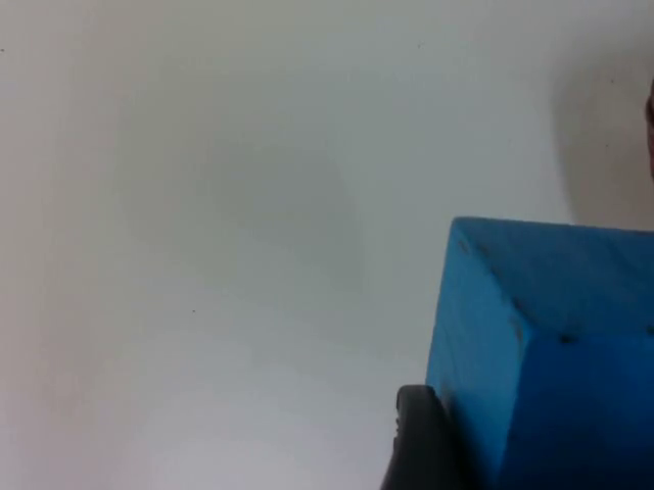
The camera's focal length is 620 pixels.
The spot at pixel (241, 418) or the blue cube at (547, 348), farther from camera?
The spot at pixel (241, 418).

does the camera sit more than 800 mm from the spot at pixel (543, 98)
No.

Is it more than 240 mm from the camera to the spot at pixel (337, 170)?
Yes.

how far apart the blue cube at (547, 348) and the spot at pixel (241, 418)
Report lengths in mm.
About 263 mm.

